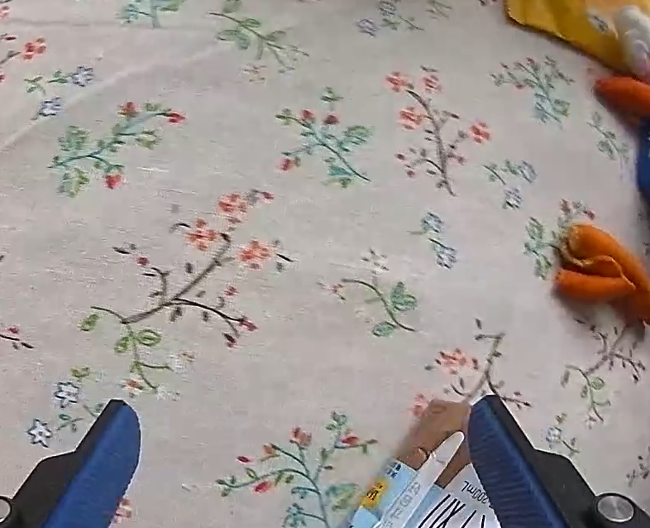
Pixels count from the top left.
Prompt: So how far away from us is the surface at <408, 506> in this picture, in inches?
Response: approximately 5.7 in

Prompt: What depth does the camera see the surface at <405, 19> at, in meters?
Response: approximately 0.222 m

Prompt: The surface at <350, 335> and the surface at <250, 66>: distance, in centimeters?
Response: approximately 11.3 cm

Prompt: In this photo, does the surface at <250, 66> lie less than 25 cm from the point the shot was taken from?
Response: yes

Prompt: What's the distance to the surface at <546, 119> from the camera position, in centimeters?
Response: approximately 23.3 cm

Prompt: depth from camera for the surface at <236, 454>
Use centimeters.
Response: approximately 16.6 cm

